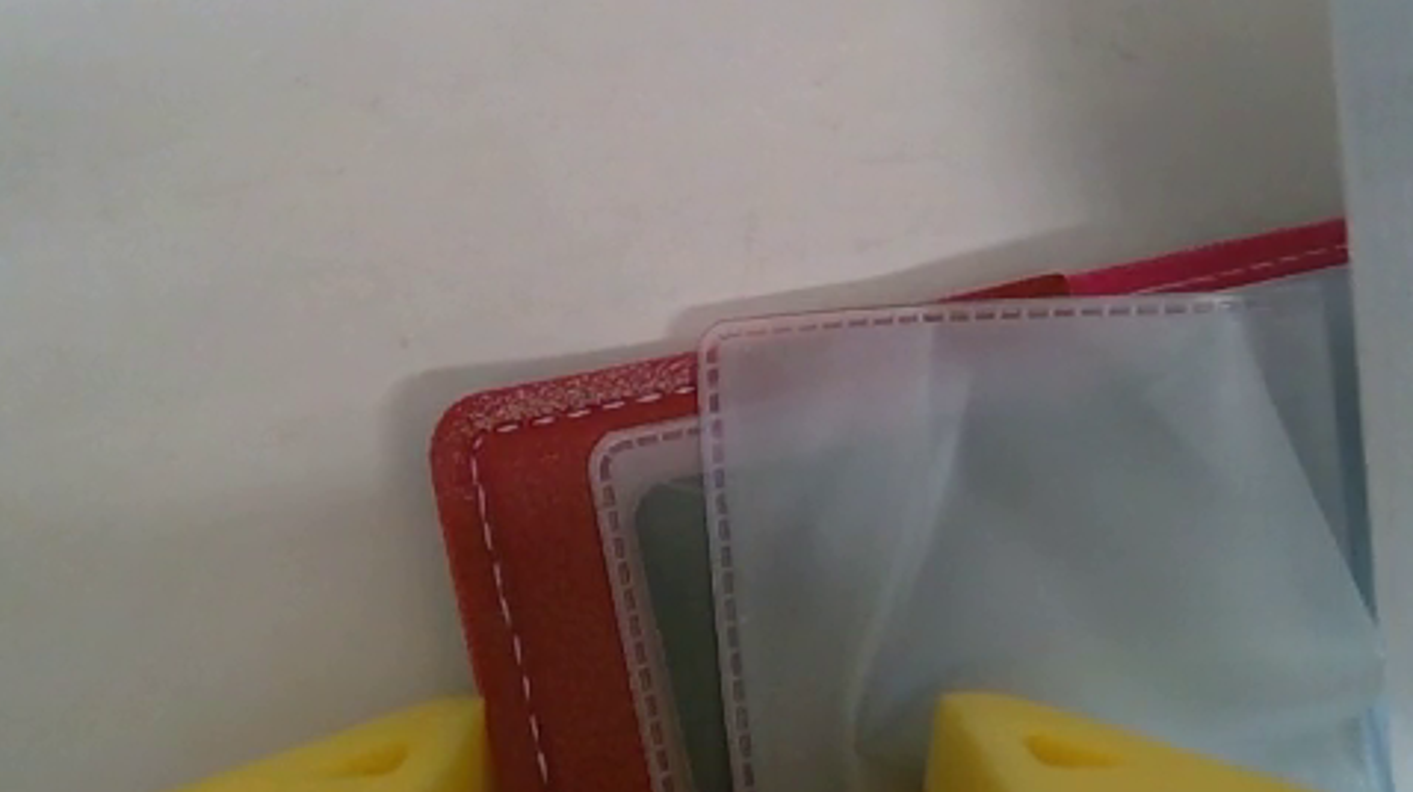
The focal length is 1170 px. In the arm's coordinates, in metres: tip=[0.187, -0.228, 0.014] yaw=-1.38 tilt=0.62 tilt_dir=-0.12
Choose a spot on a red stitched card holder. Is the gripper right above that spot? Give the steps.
Red stitched card holder: at (542, 468)
Where the gripper would land: (718, 752)
Offset right in the image ≈ -0.014 m
Offset up in the image ≈ 0.022 m
Image right, in the arm's axes = (cos(yaw), sin(yaw)) = (cos(-1.38), sin(-1.38)) = (0.190, -0.982)
Image up, in the arm's axes = (-sin(yaw), cos(yaw)) = (0.982, 0.190)
Move = offset right × image right + offset up × image up = -0.014 × (0.190, -0.982) + 0.022 × (0.982, 0.190) = (0.019, 0.018) m
Goal = tip + move = (0.187, -0.228) + (0.019, 0.018) = (0.206, -0.210) m
Length of the move = √(0.019² + 0.018²) = 0.026 m
Lined up (within 0.02 m)? 0.026 ≥ 0.02, so no
